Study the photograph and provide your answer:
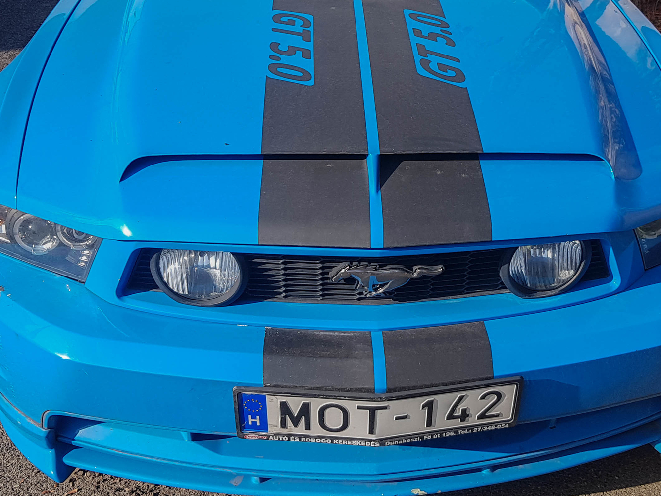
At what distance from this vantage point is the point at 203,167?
219 cm

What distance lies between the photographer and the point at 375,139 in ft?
7.26

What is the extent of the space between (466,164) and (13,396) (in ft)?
3.93

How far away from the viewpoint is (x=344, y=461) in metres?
2.18

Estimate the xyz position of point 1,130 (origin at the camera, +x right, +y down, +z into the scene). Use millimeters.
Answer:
(-848, -306, 2468)

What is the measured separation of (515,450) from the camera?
2.22m

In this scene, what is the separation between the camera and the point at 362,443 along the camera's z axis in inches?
82.5

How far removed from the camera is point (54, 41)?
9.23 feet

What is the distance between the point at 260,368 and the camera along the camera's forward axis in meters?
2.05

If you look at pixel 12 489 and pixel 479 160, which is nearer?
pixel 479 160

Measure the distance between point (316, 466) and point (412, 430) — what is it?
0.85 ft

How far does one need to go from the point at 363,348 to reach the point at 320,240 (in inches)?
10.0

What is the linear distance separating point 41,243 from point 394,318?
86cm

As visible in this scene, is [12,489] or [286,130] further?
[12,489]

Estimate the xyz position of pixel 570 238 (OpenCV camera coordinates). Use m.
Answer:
(0.55, -0.02, 2.11)

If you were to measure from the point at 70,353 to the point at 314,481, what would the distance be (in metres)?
0.63

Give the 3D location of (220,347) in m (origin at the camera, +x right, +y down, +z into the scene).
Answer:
(-0.24, 0.21, 2.09)

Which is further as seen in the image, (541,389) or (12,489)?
(12,489)

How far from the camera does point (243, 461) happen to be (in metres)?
2.20

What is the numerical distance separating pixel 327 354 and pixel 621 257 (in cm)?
74

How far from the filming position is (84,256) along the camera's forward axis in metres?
2.22
